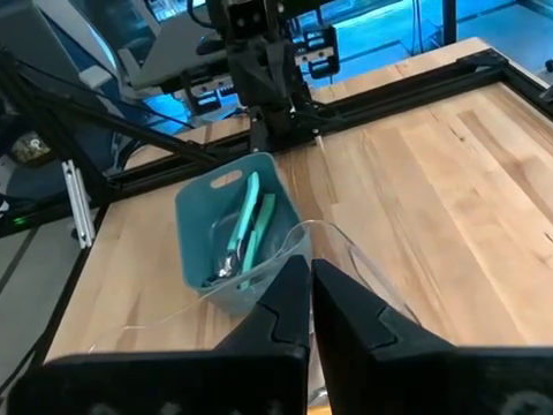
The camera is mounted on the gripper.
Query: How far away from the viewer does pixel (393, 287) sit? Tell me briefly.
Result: The depth is 39.7 centimetres.
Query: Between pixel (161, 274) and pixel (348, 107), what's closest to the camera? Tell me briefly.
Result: Pixel (161, 274), by the look of it.
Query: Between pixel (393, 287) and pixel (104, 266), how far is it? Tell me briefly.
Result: Estimated: 43.5 centimetres.
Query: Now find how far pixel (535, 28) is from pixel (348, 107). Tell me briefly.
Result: My estimate is 245.6 centimetres.
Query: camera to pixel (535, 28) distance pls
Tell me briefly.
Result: About 233.2 centimetres from the camera.
